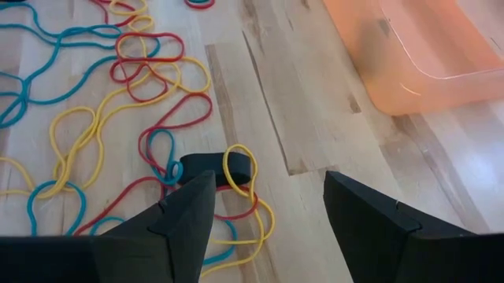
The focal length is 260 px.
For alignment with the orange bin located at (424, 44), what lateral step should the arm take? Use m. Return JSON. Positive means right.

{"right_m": 0.181}

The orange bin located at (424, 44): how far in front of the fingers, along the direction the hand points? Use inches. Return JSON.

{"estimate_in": 8.1}

